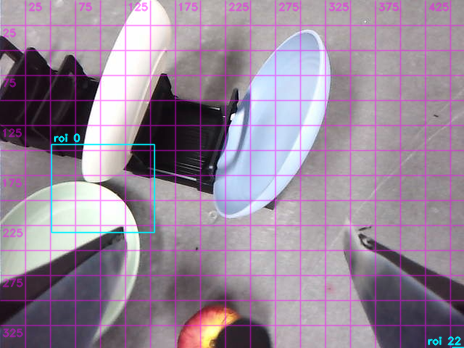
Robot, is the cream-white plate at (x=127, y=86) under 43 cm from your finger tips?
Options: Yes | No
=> Yes
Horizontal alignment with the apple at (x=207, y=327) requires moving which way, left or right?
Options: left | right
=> left
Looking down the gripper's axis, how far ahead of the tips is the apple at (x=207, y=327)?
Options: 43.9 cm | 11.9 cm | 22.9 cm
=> 11.9 cm
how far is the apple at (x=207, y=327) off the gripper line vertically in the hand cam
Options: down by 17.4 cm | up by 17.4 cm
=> down by 17.4 cm
